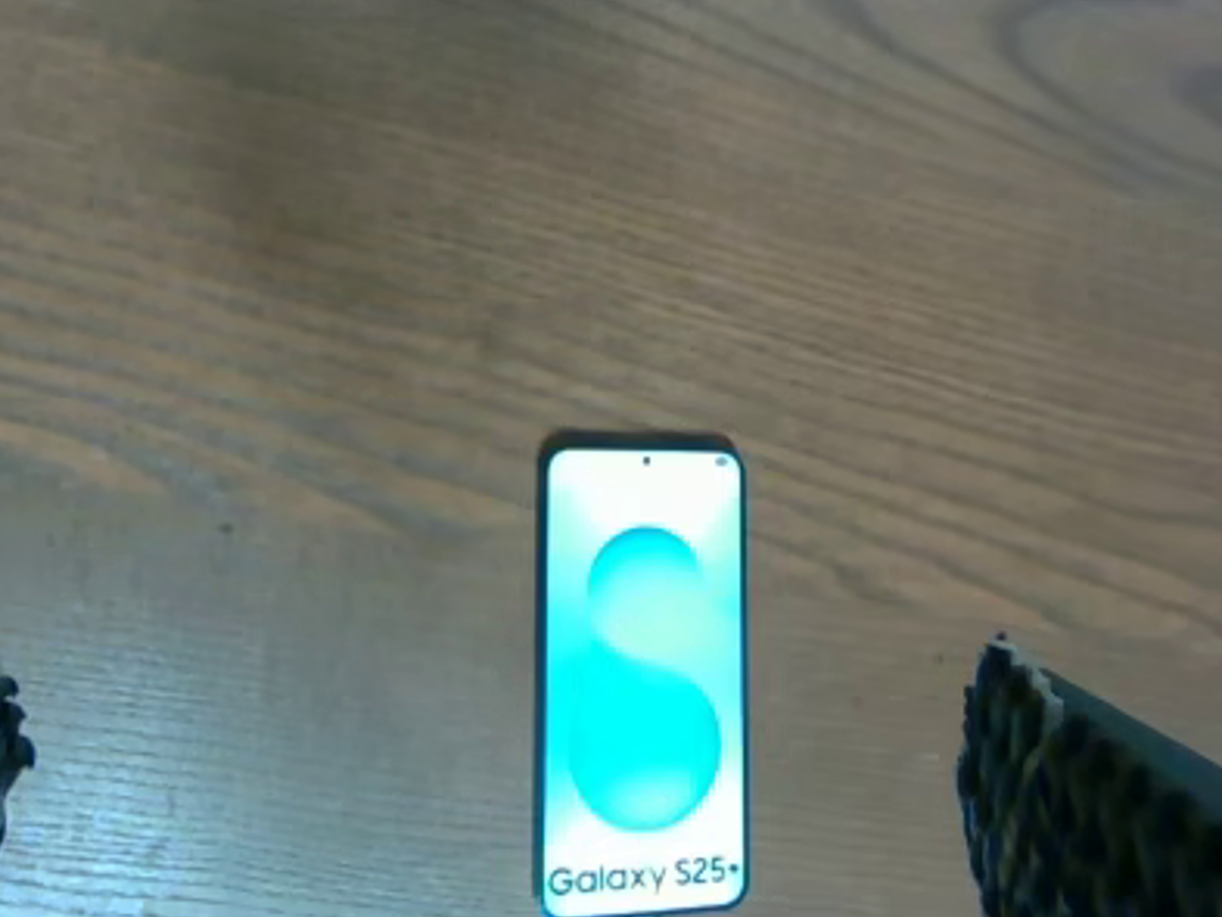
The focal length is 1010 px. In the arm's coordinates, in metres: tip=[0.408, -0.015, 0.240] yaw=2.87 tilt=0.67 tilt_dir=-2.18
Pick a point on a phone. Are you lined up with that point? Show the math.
Phone: at (638, 707)
Spot straight below the gripper: (301, 583)
Error right in the image ≈ 0.115 m
Error up in the image ≈ -0.042 m
Image right, in the arm's axes = (cos(yaw), sin(yaw)) = (cos(2.87), sin(2.87)) = (-0.963, 0.268)
Image up, in the arm's axes = (-sin(yaw), cos(yaw)) = (-0.268, -0.963)
Move = error right × image right + error up × image up = 0.115 × (-0.963, 0.268) + (-0.042) × (-0.268, -0.963) = (-0.099, 0.071) m
Target = tip + move = (0.408, -0.015) + (-0.099, 0.071) = (0.309, 0.056) m
Length of the move = √((-0.099)² + 0.071²) = 0.122 m
Lined up (within 0.02 m)? 0.122 ≥ 0.02, so no
